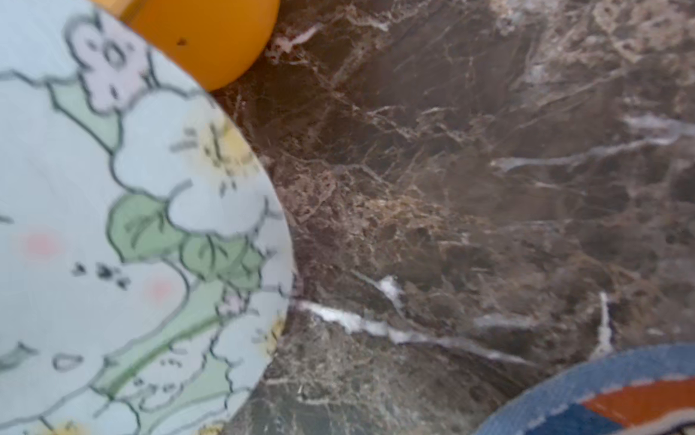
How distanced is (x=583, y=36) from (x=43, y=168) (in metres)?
0.154

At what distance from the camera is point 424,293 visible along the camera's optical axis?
0.141m

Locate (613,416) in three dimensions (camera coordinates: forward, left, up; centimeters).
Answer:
(11.1, -7.0, -4.9)

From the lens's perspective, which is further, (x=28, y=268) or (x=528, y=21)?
(x=528, y=21)

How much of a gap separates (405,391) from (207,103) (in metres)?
0.106

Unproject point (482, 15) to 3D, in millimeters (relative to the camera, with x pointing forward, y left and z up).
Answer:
(148, -49, 69)

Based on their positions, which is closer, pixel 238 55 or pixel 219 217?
pixel 219 217

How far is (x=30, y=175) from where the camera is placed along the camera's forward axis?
0.081 metres

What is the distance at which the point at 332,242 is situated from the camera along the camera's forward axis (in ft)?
0.530

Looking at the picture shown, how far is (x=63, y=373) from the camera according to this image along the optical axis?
0.095 meters

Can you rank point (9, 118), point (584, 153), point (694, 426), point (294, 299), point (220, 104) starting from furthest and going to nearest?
point (220, 104) → point (294, 299) → point (584, 153) → point (694, 426) → point (9, 118)

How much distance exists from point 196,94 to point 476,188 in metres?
0.094

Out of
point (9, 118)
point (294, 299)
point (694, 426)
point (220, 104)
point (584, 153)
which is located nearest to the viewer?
point (9, 118)

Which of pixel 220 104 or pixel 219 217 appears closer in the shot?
pixel 219 217

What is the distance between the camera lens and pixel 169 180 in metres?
0.094

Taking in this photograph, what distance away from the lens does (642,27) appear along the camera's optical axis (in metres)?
0.124

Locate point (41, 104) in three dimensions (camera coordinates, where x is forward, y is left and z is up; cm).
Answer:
(7.6, 6.1, 2.1)

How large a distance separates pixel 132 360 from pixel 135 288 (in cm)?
2.0

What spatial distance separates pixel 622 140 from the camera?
122 mm

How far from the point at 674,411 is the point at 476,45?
117 mm

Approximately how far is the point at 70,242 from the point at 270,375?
0.323ft

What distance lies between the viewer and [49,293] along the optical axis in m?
0.091

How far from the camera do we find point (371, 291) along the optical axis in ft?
0.493
